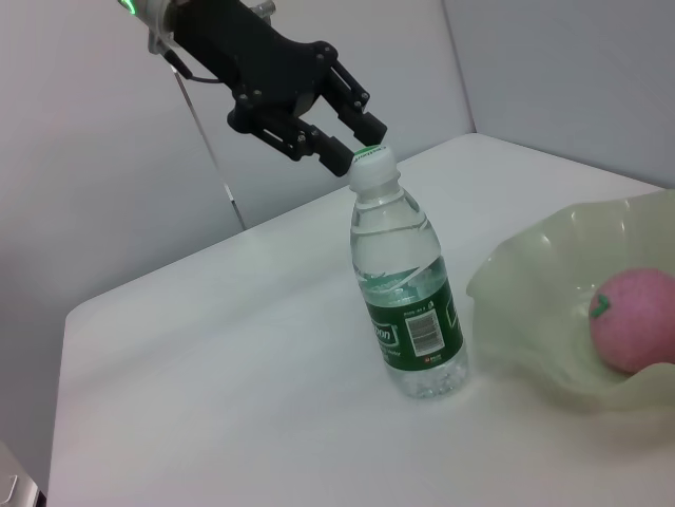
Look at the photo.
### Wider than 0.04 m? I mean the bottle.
Yes.

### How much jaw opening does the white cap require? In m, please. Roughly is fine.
A gripper closing on the white cap needs an opening of about 0.03 m.

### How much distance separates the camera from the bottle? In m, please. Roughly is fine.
The estimated depth of the bottle from the camera is 0.40 m.

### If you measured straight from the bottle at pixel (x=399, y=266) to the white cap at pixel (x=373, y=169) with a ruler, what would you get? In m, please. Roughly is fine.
The bottle at pixel (x=399, y=266) and the white cap at pixel (x=373, y=169) are 0.06 m apart.

